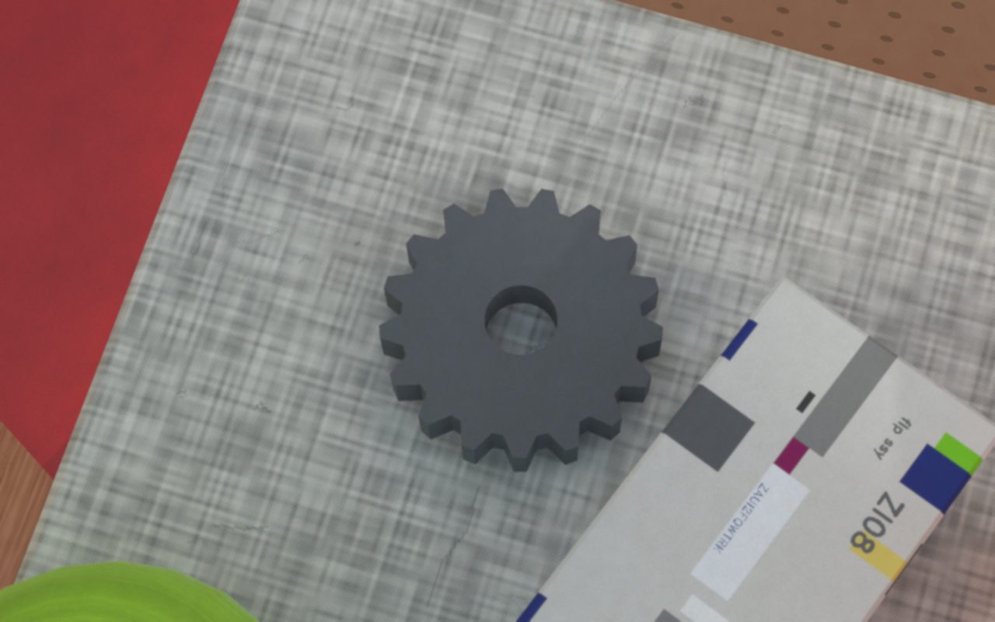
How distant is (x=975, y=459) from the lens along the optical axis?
35.0 cm

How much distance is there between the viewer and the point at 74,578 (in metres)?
0.335

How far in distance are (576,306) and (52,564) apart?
0.341ft

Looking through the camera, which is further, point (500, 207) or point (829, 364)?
point (500, 207)

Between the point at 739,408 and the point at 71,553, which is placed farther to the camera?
the point at 71,553

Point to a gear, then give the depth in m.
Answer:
[540,380], 0.385 m

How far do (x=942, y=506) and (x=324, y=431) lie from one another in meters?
0.112

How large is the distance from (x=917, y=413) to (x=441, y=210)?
0.101m

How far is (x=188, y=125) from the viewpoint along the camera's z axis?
1.305 meters

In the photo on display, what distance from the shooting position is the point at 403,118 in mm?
412

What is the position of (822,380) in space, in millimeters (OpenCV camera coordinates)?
(53, 11, 354)

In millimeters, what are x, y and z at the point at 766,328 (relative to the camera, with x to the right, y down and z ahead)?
(44, 3, 357)

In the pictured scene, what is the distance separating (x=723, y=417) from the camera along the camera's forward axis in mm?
353

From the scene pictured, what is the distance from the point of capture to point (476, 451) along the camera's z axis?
1.258 feet

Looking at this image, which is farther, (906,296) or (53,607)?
(906,296)

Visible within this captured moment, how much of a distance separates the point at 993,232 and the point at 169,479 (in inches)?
6.21

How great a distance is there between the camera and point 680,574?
1.131 feet

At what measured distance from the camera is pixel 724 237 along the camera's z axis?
1.323 feet
